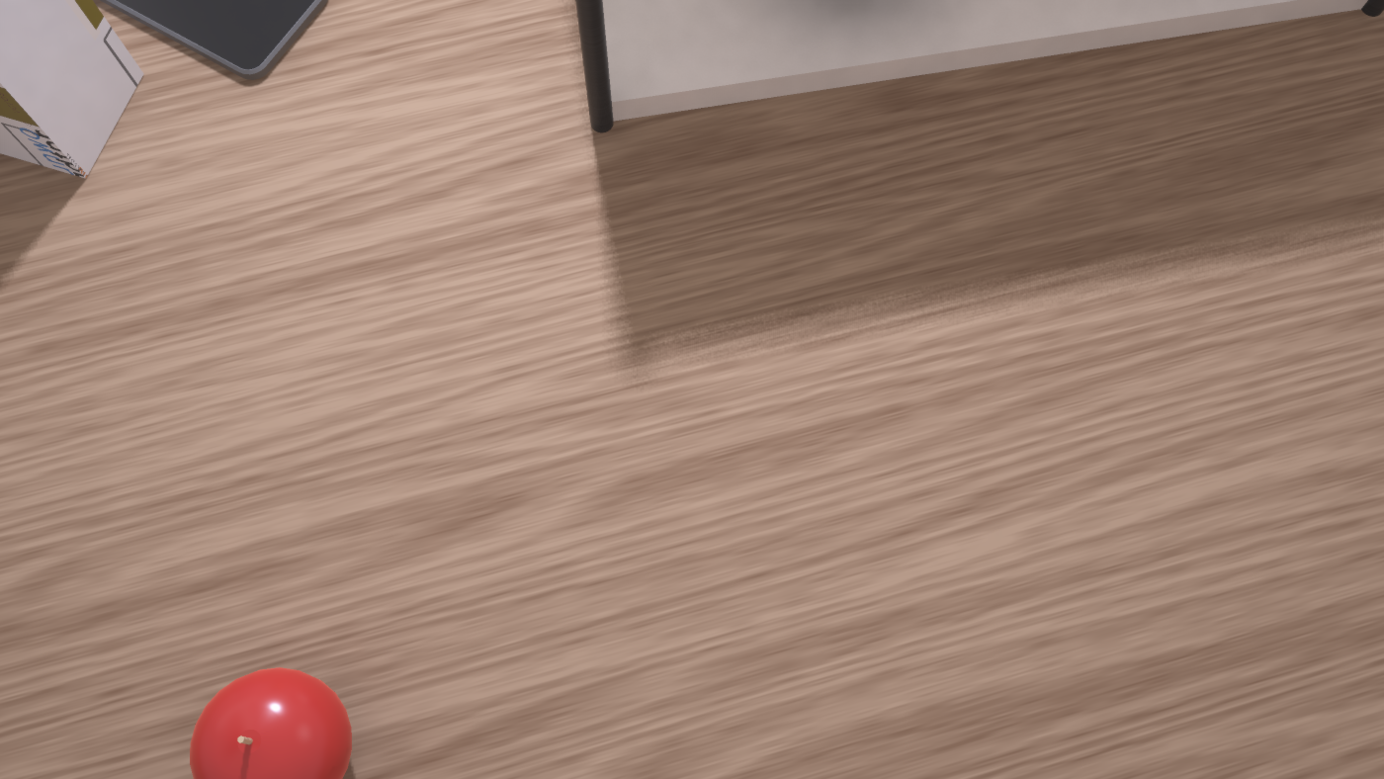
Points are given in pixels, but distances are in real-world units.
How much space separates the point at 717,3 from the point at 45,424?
0.399m

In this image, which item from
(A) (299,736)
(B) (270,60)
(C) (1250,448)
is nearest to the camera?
(A) (299,736)

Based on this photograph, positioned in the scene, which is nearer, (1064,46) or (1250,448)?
(1250,448)

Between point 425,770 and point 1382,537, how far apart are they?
453 millimetres

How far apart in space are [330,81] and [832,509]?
35.1 cm

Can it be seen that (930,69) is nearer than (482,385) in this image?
No

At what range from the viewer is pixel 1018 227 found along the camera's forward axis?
2.062 ft

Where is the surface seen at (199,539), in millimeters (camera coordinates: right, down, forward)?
(-229, 70, 568)

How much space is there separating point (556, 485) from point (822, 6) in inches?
11.58

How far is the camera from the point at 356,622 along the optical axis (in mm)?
555

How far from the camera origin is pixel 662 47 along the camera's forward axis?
64.3cm

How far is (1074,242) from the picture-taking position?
0.626m

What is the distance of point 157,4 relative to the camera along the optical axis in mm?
661

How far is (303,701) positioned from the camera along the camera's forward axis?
1.621 feet

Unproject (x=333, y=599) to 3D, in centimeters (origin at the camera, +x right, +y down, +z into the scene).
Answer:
(-16.4, 9.6, 55.9)

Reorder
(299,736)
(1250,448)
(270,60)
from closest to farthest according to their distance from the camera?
(299,736) → (1250,448) → (270,60)

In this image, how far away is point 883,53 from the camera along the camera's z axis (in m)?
0.643

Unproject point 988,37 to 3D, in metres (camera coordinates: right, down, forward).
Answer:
(0.157, -0.187, 0.648)

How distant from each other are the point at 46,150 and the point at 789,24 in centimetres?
38.4

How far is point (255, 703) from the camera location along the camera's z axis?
48.8 centimetres

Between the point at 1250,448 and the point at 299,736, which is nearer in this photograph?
the point at 299,736

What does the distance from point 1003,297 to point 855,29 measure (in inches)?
6.47

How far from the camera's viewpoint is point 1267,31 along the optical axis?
0.672 metres
